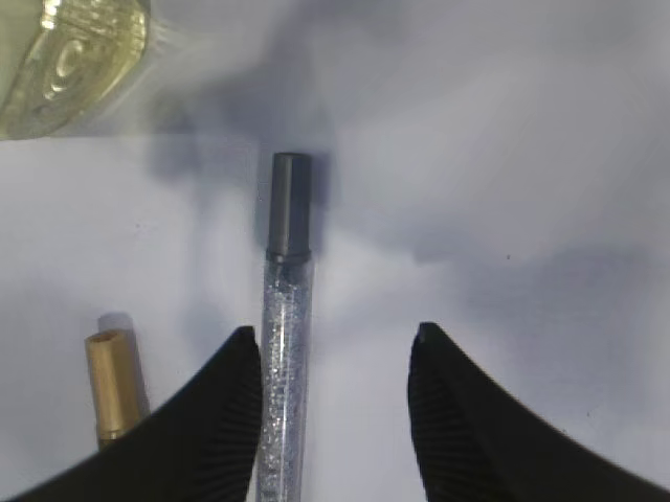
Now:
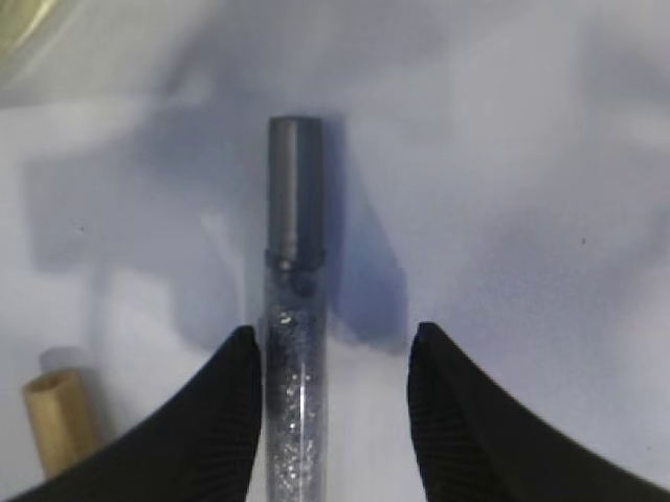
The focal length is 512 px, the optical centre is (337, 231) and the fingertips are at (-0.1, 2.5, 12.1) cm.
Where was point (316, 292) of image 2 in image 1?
[302, 280]
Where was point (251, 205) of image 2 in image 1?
[257, 212]
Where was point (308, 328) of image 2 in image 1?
[294, 307]
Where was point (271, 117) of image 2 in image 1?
[275, 152]
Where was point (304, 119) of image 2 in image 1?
[298, 156]
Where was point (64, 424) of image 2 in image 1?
[112, 367]
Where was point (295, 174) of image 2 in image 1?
[289, 193]
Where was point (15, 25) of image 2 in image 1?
[100, 86]
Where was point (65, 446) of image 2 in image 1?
[111, 384]
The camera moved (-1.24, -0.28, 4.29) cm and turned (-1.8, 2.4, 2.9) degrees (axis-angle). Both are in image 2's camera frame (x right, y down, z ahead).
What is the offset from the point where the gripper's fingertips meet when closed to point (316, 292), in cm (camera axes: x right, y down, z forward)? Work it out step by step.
In image 1: (302, 280)
Lens distortion: small
With the camera's turn undone = (302, 280) rotated by (1.8, -2.4, -2.9) degrees = (283, 266)
Parallax in x = 283 - 316 = -33 px
Pixels from centre = 283 - 337 = -54 px
Depth = (focal length * move right - pixels from centre * move ahead) / parallax = (512 * (-1.24) - (-54) * 4.29) / (-33) = (-634.88 - (-231.66)) / (-33) = -403.22 / (-33) = 12.2 cm
Right of the camera = (x - centre x) * depth / focal length = (316 - 337) * 12.2 / 512 = -0.5 cm
Down from the camera = (y - centre y) * depth / focal length = (292 - 231) * 12.2 / 512 = 1.5 cm
Offset = (right, down, depth) - fingertips = (-0.5, 1.5, 12.2) - (-0.1, 2.5, 12.1) = (-0.4, -1.0, 0.1) cm
Between the fingers? maybe
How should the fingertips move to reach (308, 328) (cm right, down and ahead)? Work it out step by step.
In image 1: (294, 307)
Lens distortion: small
With the camera's turn undone = (294, 307) rotated by (1.8, -2.4, -2.9) degrees = (276, 294)
Parallax in y = 294 - 328 = -34 px
Pixels from centre = 294 - 231 = 63 px
Depth = (focal length * move down - pixels from centre * move ahead) / parallax = (512 * (-0.28) - 63 * 4.29) / (-34) = (-143.36 - 270.27) / (-34) = -413.63 / (-34) = 12.2 cm
Right of the camera = (x - centre x) * depth / focal length = (308 - 337) * 12.2 / 512 = -0.7 cm
Down from the camera = (y - centre y) * depth / focal length = (328 - 231) * 12.2 / 512 = 2.3 cm
Offset = (right, down, depth) - fingertips = (-0.7, 2.3, 12.2) - (-0.1, 2.5, 12.1) = (-0.6, -0.2, 0.1) cm
Between the fingers? yes
